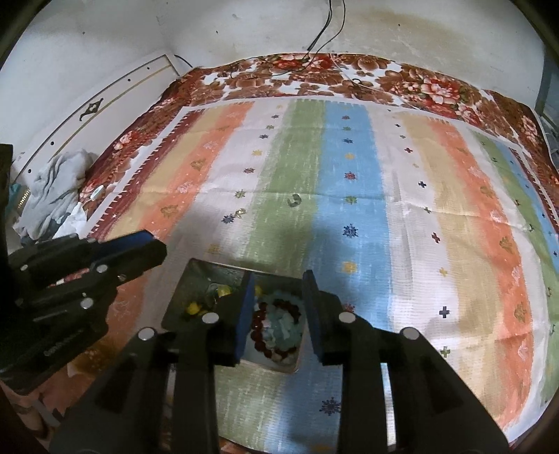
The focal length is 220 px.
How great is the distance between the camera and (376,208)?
31.9 cm

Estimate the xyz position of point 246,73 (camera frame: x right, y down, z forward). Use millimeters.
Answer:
(-146, -681, 775)

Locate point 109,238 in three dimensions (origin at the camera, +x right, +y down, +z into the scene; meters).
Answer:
(-0.357, 0.027, 0.347)

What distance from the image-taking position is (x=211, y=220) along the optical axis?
1.137 ft

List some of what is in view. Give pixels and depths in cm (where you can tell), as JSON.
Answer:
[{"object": "striped cloth", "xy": [436, 217], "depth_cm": 29.2}, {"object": "dark red bead bracelet", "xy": [260, 325]}, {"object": "small dark jewelry box", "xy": [196, 279], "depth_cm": 24.1}]

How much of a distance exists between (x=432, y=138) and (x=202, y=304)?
0.623 meters

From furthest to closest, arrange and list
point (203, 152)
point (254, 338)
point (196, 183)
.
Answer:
point (203, 152)
point (196, 183)
point (254, 338)

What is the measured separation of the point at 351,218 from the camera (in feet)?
1.030

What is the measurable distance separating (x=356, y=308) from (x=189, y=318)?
0.202 metres

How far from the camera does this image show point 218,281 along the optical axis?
266mm

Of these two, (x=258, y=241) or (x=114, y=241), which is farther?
(x=258, y=241)

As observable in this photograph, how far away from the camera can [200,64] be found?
92.1 centimetres

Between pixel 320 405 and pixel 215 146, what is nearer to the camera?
pixel 320 405

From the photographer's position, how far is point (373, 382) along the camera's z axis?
4.7cm

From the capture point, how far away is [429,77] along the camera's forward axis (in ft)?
1.806

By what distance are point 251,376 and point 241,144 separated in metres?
0.457

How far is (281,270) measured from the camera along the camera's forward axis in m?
0.282

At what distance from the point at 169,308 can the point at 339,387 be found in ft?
0.667
